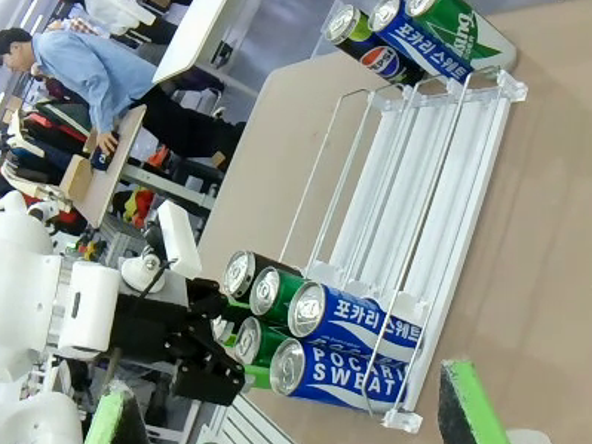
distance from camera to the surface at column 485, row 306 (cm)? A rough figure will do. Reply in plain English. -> It's about 48cm away.
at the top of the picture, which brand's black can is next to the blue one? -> pepsi
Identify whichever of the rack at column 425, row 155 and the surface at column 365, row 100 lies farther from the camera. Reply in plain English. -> It's the surface at column 365, row 100.
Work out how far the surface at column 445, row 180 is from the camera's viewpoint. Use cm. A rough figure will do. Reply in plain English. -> 58cm or so.
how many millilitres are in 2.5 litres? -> 2,500 millilitres
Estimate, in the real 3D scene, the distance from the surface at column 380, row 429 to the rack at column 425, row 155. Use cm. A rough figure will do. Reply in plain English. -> Approximately 32cm.
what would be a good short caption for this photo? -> robot gripper sorting drinks
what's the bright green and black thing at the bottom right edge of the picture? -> it looks like one of the gripper's fingers.
